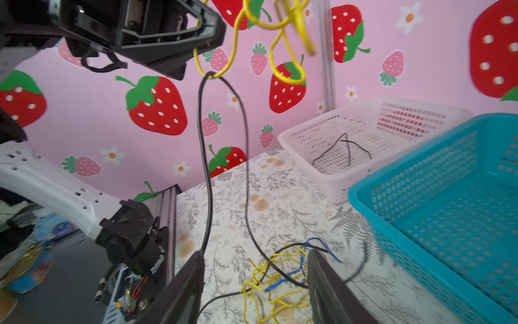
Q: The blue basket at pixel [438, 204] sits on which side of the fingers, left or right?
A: Right.
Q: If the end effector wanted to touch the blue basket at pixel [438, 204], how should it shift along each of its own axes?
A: 33.7 centimetres right, 13.3 centimetres down, 19.5 centimetres forward.
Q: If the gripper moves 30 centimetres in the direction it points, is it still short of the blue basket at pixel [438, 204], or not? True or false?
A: False.
